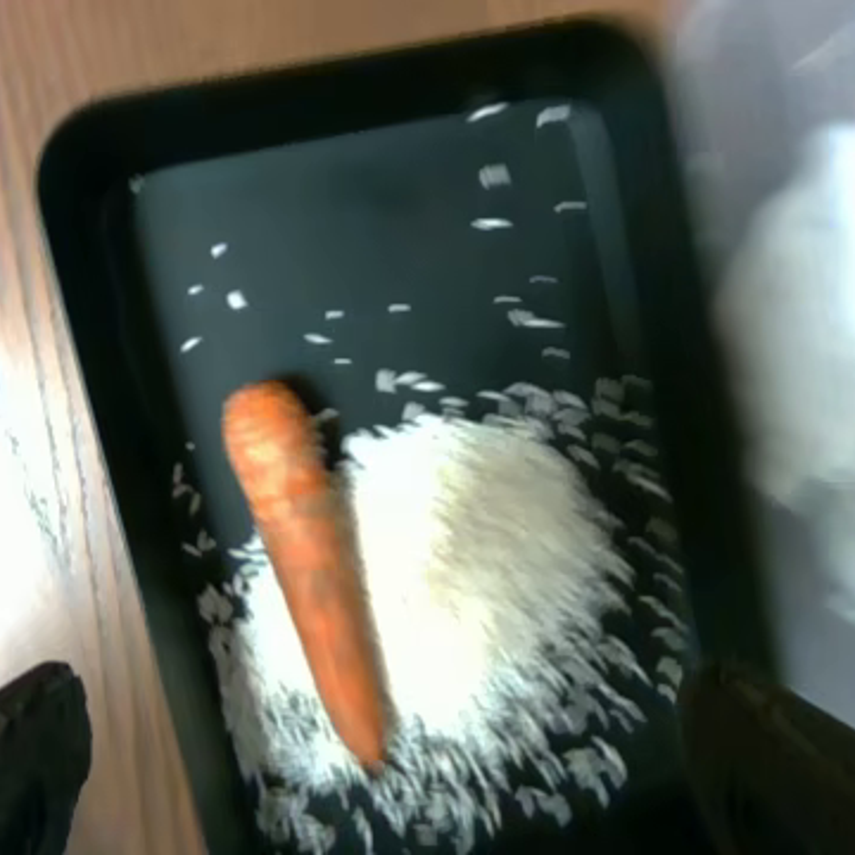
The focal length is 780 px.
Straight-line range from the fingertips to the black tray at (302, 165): 0.199 meters.
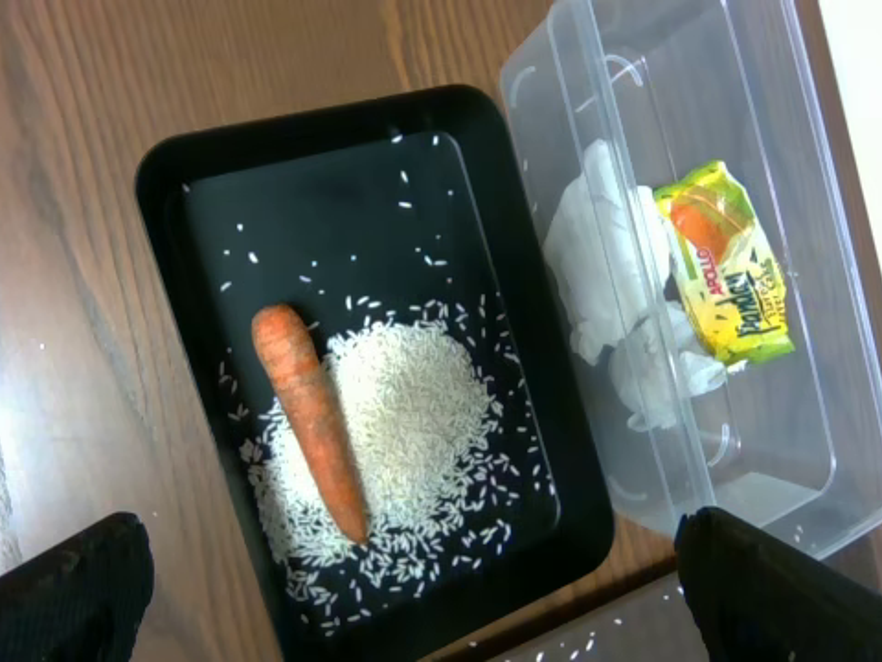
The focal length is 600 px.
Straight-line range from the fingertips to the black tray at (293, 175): 0.260 meters.
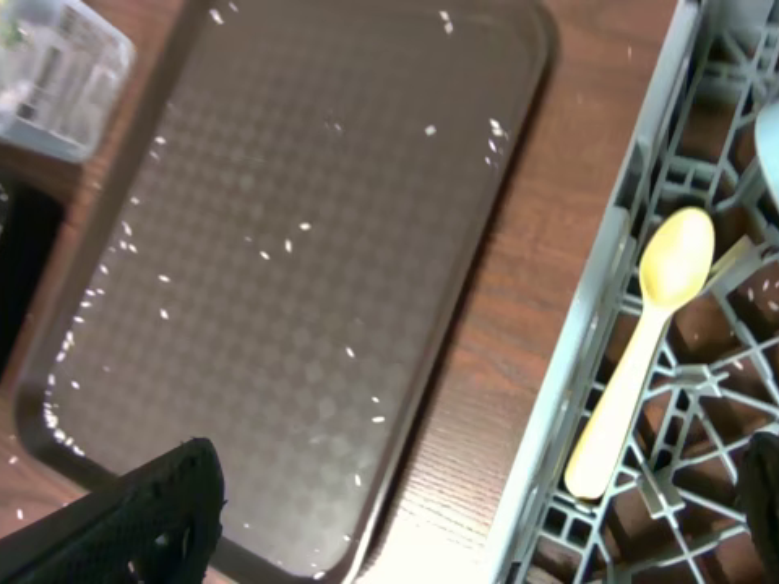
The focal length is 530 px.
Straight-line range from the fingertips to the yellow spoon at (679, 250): 0.210 meters.
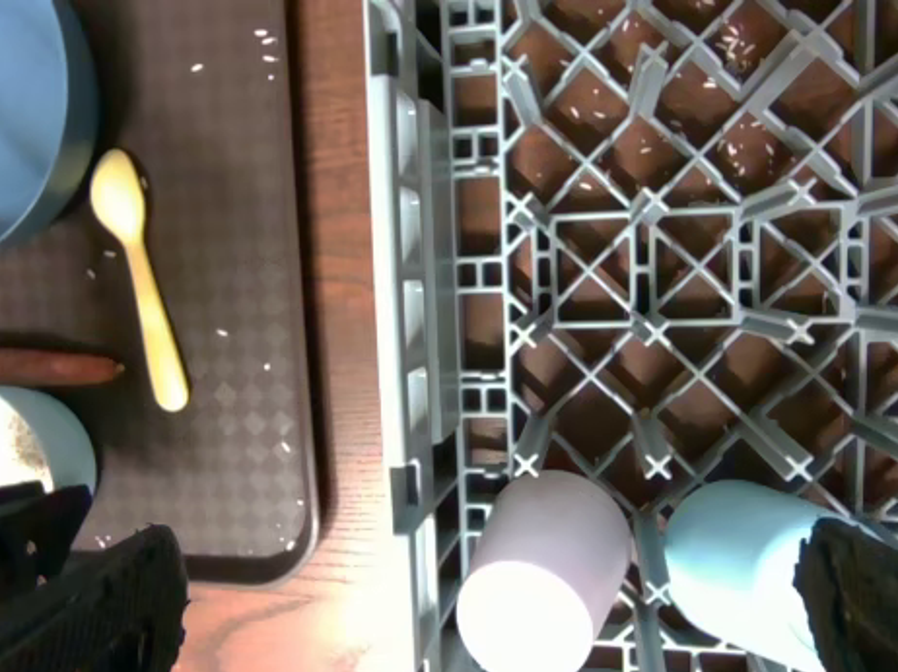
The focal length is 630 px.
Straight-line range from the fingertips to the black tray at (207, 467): 0.342 meters.
